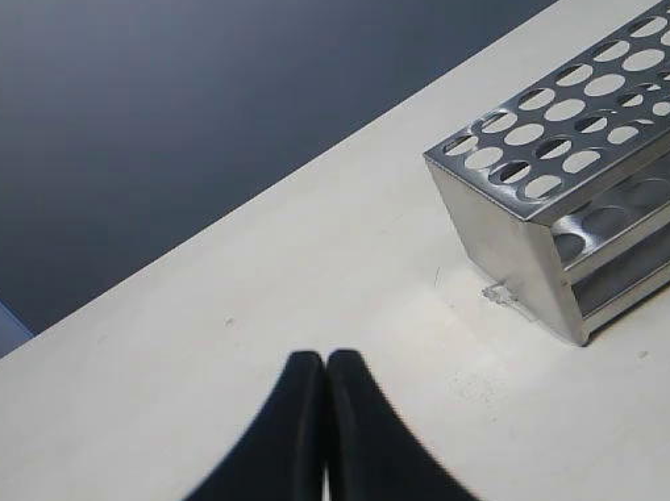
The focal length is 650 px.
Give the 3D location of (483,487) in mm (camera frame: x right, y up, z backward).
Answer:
(70, -111, -313)

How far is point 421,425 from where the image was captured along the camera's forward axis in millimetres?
360

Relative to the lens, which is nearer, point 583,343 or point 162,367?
point 583,343

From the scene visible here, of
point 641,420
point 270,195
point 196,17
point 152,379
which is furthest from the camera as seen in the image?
point 196,17

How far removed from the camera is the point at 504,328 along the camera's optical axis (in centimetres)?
38.7

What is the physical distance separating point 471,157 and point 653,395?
0.505ft

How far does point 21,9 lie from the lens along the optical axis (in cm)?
90.2

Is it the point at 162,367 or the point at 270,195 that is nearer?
the point at 162,367

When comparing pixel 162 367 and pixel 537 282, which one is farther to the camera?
pixel 162 367

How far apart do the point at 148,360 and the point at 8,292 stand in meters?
0.640

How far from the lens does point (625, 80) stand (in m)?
0.372

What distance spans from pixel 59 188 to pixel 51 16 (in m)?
0.260

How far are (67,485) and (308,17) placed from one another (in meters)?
0.751

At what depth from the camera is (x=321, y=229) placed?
0.578m

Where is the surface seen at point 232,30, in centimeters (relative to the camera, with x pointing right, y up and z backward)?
(-15.5, 33.2, -96.6)

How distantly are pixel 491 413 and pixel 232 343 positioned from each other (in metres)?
0.231

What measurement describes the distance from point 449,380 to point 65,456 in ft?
1.012

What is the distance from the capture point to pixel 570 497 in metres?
0.288

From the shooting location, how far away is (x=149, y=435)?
470 mm

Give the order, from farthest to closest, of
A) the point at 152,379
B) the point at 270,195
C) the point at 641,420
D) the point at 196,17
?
the point at 196,17 → the point at 270,195 → the point at 152,379 → the point at 641,420

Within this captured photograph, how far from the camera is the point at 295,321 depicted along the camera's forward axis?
490 millimetres

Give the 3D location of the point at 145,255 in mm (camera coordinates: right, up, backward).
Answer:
(-321, -9, -1091)

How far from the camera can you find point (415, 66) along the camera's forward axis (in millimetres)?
1056
